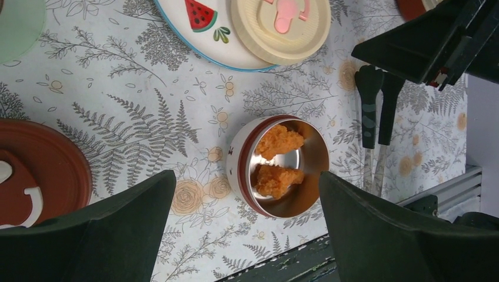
After spinning the image half a turn, is the dark red lid at (42, 155) on the right-hand side?
yes

To approach the dark red lid at (42, 155) from the side facing the cream lid at (281, 26), do I come in from the right or left, in the camera view?
right

